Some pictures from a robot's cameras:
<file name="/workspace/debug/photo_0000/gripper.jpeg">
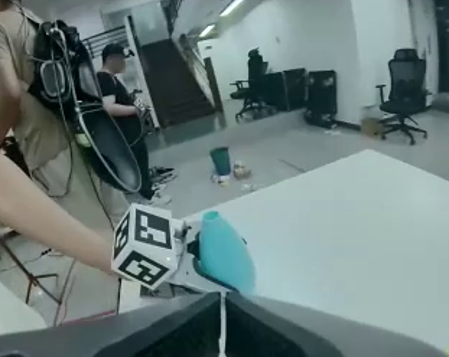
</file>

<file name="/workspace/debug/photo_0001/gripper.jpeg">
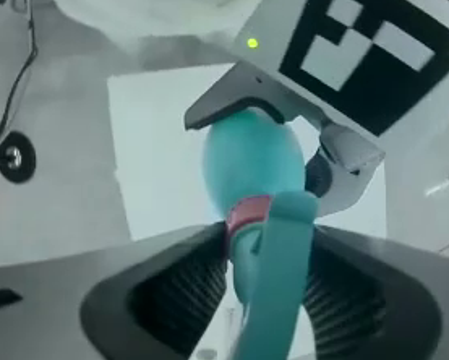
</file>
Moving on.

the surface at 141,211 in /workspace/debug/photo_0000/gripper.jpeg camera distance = 27.0 cm
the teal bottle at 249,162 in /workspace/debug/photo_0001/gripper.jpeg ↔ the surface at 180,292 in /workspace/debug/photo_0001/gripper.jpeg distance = 8.3 cm
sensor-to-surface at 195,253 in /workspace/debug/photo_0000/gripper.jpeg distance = 30.6 cm
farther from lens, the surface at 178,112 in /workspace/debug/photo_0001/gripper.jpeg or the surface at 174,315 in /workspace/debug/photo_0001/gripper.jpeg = the surface at 178,112 in /workspace/debug/photo_0001/gripper.jpeg
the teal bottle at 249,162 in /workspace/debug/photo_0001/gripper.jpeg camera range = 14.9 cm
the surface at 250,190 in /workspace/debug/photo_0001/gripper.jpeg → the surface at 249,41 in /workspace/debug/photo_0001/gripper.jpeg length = 8.2 cm
